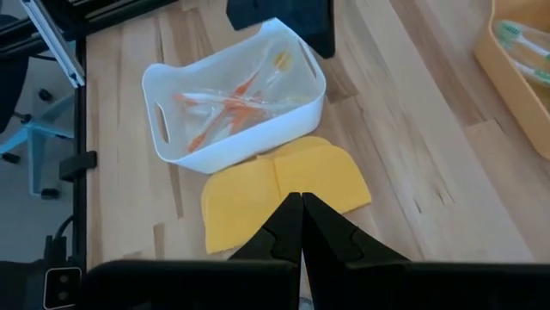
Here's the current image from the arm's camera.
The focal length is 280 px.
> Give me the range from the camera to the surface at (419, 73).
About 13.8 in
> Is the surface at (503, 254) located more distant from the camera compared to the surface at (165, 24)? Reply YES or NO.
NO
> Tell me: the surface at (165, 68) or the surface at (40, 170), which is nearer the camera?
The surface at (165, 68)
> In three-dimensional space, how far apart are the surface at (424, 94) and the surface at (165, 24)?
About 16.4 in
